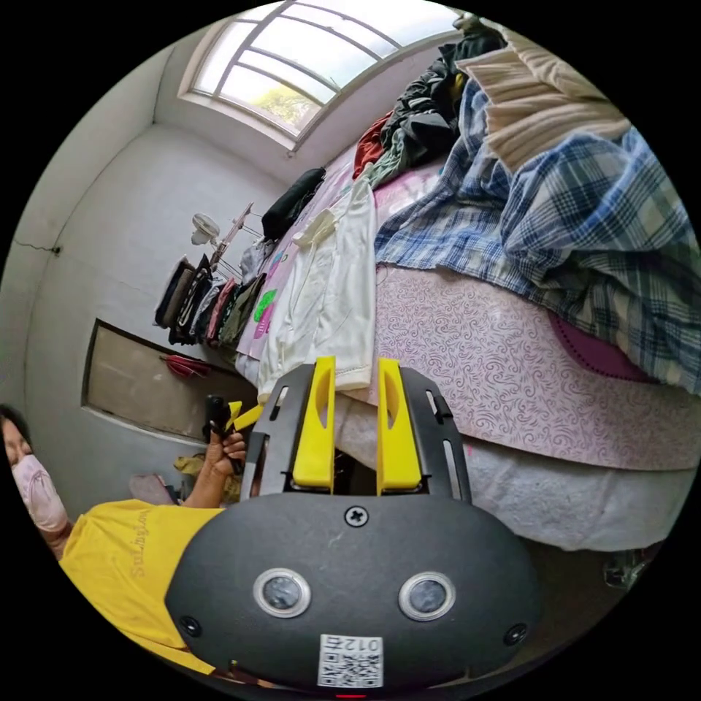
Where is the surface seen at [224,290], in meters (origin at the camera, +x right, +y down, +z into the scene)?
(-0.758, -0.390, 1.038)

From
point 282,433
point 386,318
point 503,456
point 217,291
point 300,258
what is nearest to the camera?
point 282,433

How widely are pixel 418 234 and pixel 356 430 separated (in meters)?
0.261

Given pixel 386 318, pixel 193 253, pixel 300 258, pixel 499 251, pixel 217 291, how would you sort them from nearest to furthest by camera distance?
1. pixel 499 251
2. pixel 386 318
3. pixel 300 258
4. pixel 217 291
5. pixel 193 253

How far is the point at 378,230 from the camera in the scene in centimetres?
31.8

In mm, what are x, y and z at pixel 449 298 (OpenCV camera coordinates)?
(91, -56, 177)

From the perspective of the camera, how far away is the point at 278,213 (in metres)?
1.082

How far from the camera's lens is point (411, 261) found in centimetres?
23.0

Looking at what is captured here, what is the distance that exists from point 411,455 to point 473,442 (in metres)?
0.086

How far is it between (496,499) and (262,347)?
1.785 feet

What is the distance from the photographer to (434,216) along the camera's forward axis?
22.8cm

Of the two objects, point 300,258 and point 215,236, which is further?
point 215,236

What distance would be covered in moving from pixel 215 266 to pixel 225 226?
939 millimetres

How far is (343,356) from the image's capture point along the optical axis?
0.780 ft

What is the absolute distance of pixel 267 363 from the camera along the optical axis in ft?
1.359

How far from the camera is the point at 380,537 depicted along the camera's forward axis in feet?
0.126

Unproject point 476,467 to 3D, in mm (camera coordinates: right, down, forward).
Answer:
(82, 74, 110)

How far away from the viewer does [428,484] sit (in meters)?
0.056

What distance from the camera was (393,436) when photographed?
0.072 meters

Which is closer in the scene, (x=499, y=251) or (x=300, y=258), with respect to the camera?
(x=499, y=251)

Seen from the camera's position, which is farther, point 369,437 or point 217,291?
point 217,291

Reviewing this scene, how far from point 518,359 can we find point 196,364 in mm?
2357

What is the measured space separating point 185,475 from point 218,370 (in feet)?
4.122
